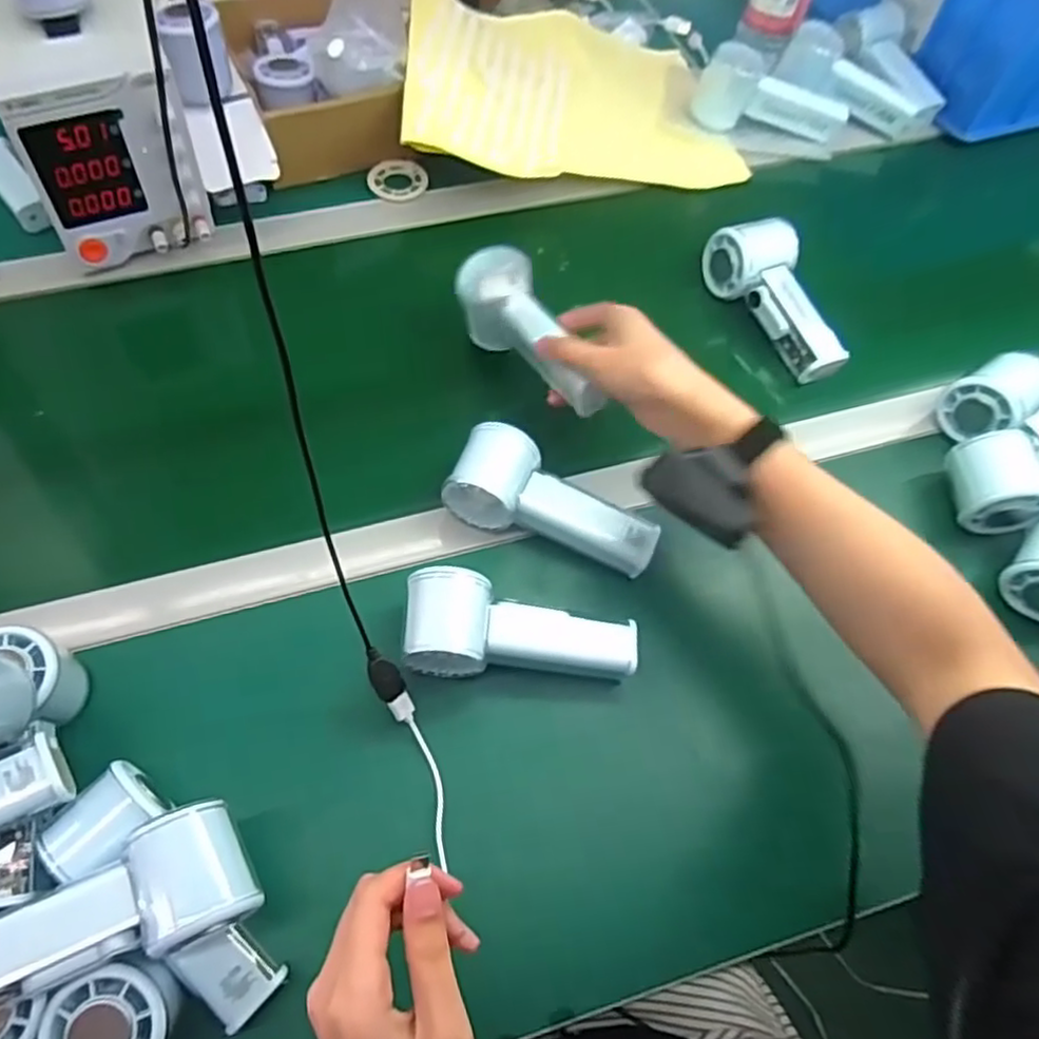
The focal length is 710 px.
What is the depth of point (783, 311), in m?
0.586
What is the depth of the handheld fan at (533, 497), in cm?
50.5
